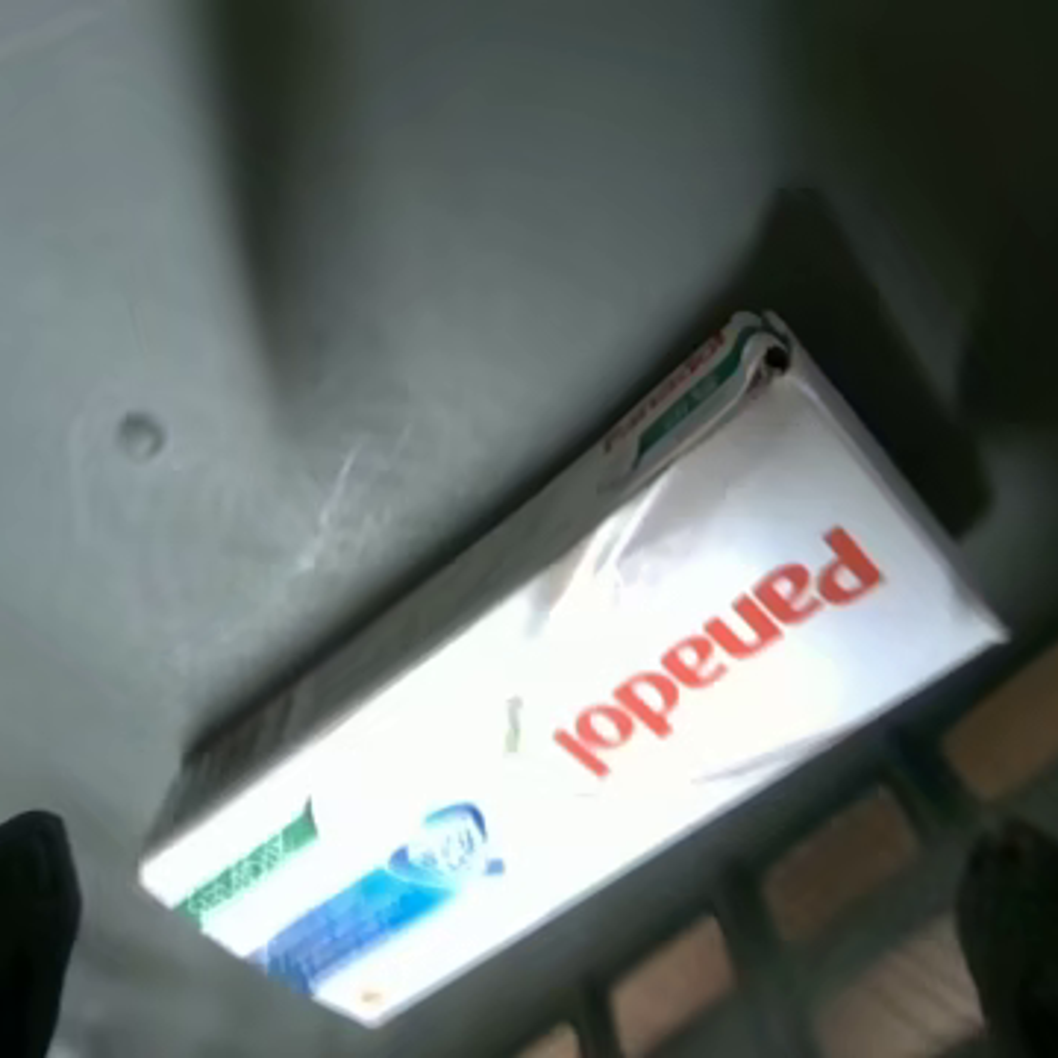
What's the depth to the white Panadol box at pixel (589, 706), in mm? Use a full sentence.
The camera sees the white Panadol box at pixel (589, 706) at a depth of 130 mm.

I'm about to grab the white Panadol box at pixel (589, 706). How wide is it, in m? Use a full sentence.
Side to side, the width of the white Panadol box at pixel (589, 706) is about 0.052 m.

